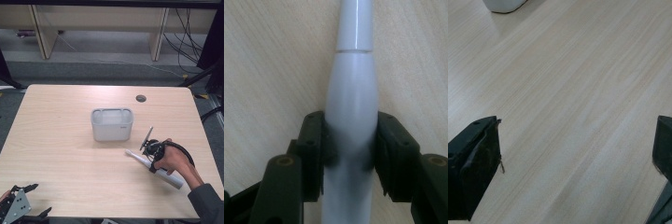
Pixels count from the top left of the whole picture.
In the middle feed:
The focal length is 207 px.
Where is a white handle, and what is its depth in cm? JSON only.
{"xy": [351, 118], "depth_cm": 8.0}
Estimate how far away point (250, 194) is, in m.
0.07
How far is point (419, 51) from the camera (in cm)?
10.4
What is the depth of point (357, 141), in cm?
8.2
